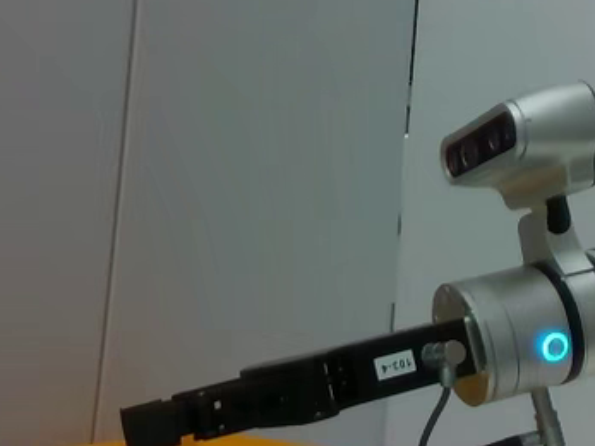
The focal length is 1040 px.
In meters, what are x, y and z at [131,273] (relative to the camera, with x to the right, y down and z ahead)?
(-0.106, 0.032, 0.674)

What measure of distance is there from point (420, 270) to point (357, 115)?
0.564ft

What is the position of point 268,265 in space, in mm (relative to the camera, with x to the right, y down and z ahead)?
(-23, 33, 815)

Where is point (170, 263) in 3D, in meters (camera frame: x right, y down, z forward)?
(-0.085, 0.027, 0.708)

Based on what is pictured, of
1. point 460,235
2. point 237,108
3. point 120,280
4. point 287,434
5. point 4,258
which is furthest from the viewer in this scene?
point 460,235

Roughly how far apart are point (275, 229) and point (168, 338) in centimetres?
14.7

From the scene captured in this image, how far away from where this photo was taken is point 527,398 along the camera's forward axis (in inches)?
37.28

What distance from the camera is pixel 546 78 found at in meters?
0.948

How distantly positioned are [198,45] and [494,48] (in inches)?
14.21

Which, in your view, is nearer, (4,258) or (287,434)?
(4,258)

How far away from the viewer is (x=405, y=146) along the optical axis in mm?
1012

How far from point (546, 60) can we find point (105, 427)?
1.731 ft

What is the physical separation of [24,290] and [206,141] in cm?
18.8

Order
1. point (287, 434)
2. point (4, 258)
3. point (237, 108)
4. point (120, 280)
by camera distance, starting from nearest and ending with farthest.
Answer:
1. point (4, 258)
2. point (120, 280)
3. point (237, 108)
4. point (287, 434)

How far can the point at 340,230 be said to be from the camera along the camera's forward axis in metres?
0.910

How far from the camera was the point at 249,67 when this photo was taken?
2.542 ft

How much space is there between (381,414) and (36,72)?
544 mm

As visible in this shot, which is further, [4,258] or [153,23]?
[153,23]

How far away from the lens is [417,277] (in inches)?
39.40

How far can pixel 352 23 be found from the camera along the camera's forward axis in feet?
2.973

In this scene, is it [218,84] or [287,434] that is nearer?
[218,84]

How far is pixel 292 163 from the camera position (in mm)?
836

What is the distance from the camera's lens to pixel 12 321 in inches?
23.32
